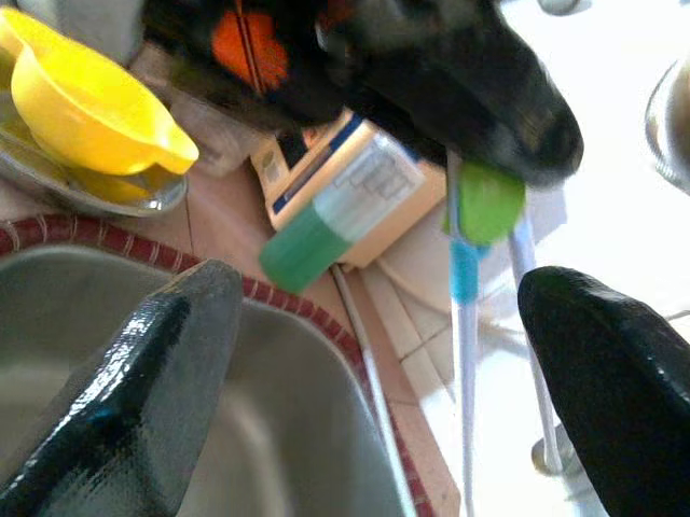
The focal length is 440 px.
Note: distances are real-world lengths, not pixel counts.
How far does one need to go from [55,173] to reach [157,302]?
256 millimetres

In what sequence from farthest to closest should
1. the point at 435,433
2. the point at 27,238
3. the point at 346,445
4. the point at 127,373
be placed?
1. the point at 435,433
2. the point at 346,445
3. the point at 27,238
4. the point at 127,373

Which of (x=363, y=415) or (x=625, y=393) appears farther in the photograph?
(x=363, y=415)

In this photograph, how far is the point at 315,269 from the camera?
41.7cm

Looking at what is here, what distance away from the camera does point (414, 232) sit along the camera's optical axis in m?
0.560

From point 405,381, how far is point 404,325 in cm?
6.8

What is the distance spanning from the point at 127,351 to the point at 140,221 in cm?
29.6

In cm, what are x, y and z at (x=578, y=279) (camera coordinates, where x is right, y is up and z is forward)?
(4.7, -0.5, 8.7)

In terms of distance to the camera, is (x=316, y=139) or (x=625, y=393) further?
(x=316, y=139)

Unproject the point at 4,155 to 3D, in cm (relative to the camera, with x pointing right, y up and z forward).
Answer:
(-19.3, 5.6, 24.7)

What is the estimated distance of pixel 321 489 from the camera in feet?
1.325

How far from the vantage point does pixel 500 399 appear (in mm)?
421

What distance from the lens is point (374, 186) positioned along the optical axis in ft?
1.238

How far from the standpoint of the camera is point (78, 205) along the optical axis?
0.893ft

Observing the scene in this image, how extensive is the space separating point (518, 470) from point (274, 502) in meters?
0.232

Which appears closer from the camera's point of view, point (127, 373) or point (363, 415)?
point (127, 373)

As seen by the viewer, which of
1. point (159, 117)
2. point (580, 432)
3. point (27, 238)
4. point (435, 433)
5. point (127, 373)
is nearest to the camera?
point (127, 373)

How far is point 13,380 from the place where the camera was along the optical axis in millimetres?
327

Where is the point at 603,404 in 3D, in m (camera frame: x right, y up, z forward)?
(0.043, -0.025, 0.072)

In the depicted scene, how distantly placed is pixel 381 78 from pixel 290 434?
42.0cm

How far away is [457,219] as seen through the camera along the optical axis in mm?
122

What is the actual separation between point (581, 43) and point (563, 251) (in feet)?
0.865

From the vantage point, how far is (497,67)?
99mm
